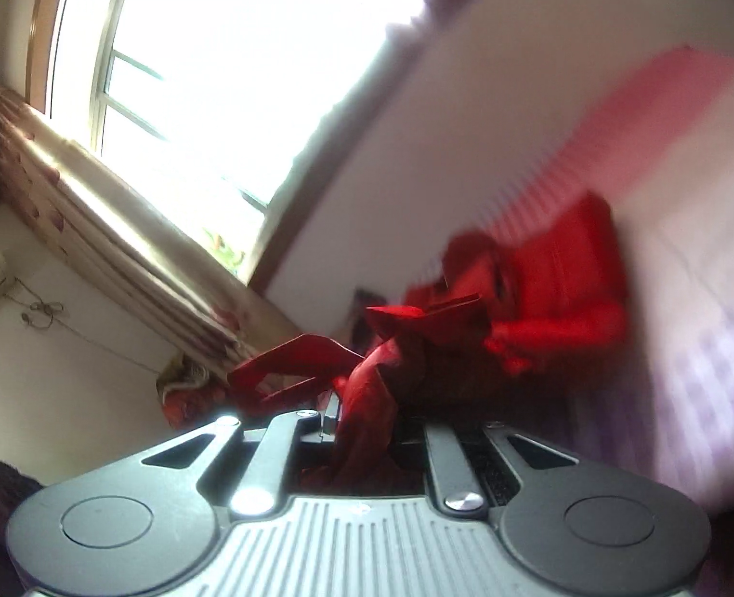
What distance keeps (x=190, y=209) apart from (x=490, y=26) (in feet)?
3.675

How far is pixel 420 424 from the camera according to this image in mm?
87

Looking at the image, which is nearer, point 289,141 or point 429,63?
point 429,63

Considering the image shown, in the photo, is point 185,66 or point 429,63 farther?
point 185,66

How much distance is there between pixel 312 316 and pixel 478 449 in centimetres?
105.5

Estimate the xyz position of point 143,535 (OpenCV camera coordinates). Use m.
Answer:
(-0.036, 0.038, 0.040)

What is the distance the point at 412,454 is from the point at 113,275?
133.9 cm

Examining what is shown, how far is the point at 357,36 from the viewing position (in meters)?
0.650

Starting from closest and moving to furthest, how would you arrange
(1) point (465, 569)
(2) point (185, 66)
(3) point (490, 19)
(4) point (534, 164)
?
1. (1) point (465, 569)
2. (3) point (490, 19)
3. (4) point (534, 164)
4. (2) point (185, 66)

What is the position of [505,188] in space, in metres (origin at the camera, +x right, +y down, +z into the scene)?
(0.289, -0.231, 0.688)

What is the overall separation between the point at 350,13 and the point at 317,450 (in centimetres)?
85.6

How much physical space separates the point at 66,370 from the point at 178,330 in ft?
2.647

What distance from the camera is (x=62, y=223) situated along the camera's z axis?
97.1 cm

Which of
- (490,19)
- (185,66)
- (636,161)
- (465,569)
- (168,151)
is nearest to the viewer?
(465,569)

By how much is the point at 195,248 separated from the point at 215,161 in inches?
11.34

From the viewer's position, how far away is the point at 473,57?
53.5 cm

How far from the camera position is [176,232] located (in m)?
1.033

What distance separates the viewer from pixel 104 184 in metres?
1.001

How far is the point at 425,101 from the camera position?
2.067 feet

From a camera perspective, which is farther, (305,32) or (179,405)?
(179,405)

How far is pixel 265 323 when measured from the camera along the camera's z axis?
1.132 m

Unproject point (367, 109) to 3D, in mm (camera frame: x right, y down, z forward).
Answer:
(2, -397, 681)

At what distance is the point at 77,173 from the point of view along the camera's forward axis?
0.952 m
